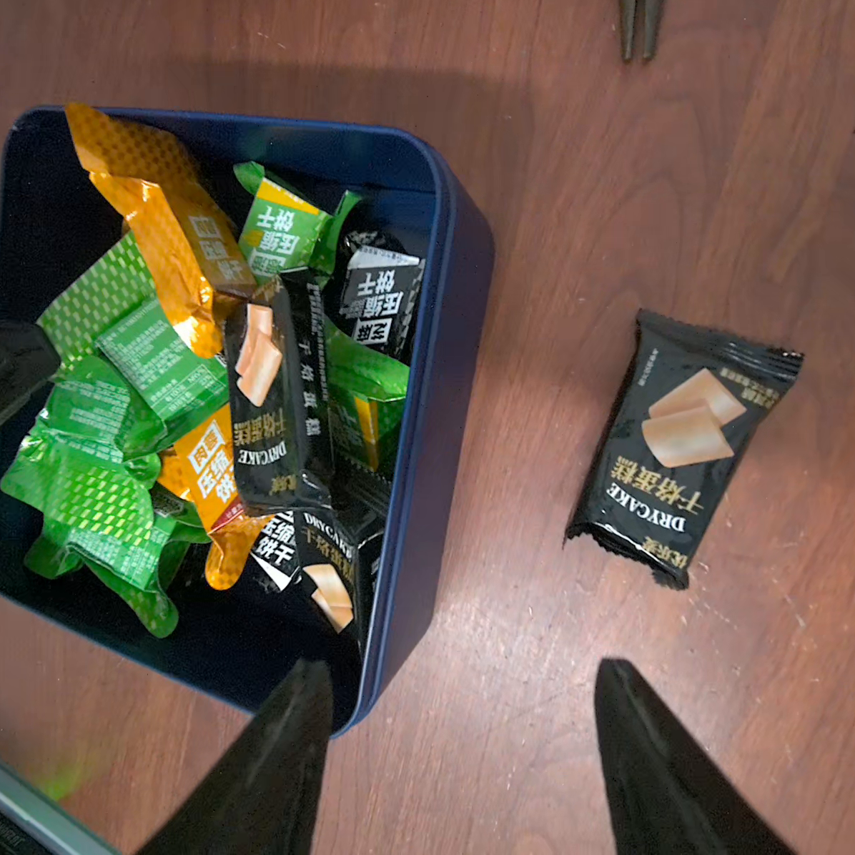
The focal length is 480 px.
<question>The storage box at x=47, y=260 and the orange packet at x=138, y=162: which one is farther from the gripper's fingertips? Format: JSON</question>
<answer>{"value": "storage box"}</answer>
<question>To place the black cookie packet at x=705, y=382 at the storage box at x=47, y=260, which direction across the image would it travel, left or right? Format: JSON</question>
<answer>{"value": "left"}</answer>
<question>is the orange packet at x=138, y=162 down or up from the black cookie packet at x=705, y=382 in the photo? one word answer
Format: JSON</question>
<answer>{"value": "up"}</answer>
